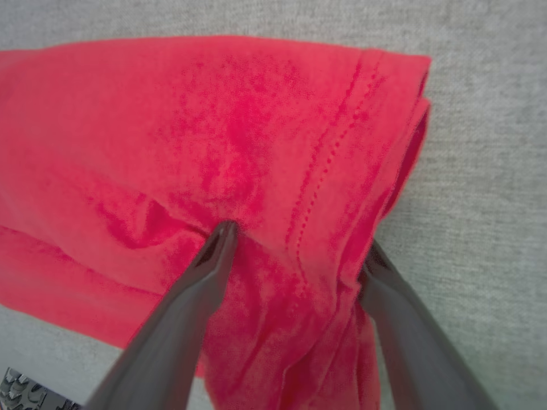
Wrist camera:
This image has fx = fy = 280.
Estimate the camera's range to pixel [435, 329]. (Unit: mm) 64 mm, roughly.
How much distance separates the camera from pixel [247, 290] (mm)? Depth: 106 mm.
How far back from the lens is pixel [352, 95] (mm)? 82 mm.
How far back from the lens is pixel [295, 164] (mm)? About 90 mm from the camera.
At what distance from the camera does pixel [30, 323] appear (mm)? Maybe 174 mm.
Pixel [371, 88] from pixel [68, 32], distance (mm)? Looks like 137 mm.
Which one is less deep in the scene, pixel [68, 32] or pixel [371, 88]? Pixel [371, 88].
